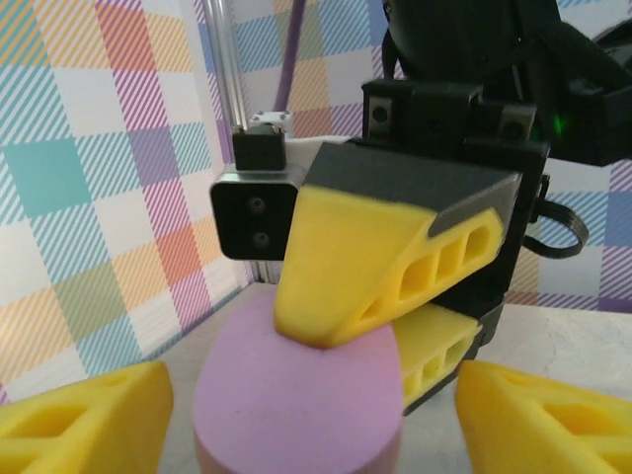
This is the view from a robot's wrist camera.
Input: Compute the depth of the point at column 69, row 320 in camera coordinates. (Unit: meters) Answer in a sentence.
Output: That's 0.513 m.
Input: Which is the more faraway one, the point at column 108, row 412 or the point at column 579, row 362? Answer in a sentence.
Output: The point at column 579, row 362 lies farther out.
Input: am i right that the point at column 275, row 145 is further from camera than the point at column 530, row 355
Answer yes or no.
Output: No
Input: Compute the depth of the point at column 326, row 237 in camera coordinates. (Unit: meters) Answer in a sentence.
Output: It's 0.087 m away.
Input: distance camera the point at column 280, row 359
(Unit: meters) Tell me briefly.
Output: Looks like 0.080 m.
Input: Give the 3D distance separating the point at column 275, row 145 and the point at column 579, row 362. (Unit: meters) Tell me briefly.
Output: Roughly 0.498 m in a straight line.
